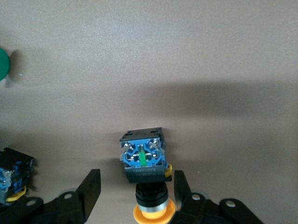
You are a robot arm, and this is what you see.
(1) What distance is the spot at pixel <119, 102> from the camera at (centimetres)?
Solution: 16.1 centimetres.
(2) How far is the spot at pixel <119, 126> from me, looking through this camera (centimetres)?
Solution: 16.7 centimetres.
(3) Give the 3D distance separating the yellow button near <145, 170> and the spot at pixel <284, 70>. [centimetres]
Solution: 13.4 centimetres.
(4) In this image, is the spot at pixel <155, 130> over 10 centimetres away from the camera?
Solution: Yes.
